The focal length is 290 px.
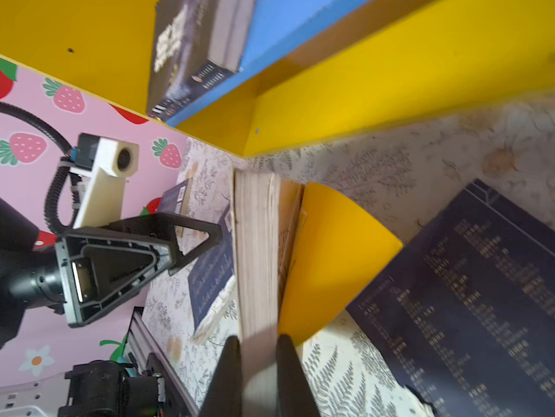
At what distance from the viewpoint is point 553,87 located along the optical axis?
18.4 cm

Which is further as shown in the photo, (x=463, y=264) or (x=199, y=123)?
(x=199, y=123)

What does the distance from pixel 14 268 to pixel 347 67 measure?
38.1 cm

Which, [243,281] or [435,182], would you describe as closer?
[243,281]

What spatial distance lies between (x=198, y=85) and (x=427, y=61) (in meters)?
0.20

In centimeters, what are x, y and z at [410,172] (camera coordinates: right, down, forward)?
(11.2, -3.0, 25.3)

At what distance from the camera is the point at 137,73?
36.7 centimetres

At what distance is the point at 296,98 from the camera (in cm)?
38.9

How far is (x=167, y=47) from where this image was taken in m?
0.33

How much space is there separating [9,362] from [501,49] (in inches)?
37.41

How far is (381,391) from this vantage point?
23.6 cm

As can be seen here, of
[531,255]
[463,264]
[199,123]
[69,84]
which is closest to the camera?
[531,255]

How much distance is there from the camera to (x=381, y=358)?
0.24 m

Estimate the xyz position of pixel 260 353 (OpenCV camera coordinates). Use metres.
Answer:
(-0.005, 0.038, 0.086)

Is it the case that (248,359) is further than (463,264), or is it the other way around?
(463,264)

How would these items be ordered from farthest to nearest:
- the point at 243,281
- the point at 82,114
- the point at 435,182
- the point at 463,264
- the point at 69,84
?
1. the point at 82,114
2. the point at 69,84
3. the point at 435,182
4. the point at 463,264
5. the point at 243,281

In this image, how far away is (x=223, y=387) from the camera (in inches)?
2.87

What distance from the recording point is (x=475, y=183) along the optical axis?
205 mm

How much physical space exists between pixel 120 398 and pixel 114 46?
1.596ft

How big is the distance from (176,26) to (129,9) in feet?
0.35

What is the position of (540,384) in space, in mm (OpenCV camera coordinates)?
(133, 83, 163)

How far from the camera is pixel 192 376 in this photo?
1.512ft

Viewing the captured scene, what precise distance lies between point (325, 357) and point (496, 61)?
0.854 feet
